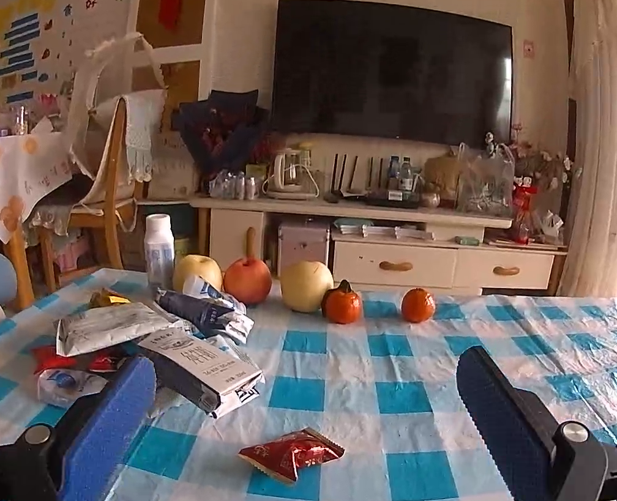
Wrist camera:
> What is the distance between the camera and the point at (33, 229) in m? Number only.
1.41
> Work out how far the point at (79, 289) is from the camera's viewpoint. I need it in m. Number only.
0.57
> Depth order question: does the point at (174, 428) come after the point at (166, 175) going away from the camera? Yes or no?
no
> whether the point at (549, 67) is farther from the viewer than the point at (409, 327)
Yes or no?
yes
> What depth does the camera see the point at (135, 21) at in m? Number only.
1.64
